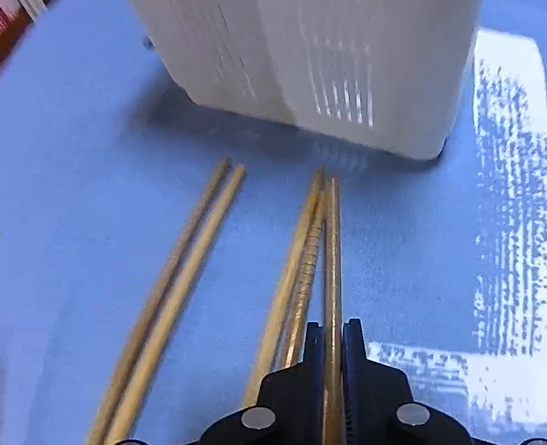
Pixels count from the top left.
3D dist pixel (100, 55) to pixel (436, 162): 236 millimeters
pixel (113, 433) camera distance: 142 millimeters
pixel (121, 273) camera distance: 175 millimeters
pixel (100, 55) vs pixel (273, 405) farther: Pixel (100, 55)
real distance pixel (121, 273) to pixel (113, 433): 69 millimeters
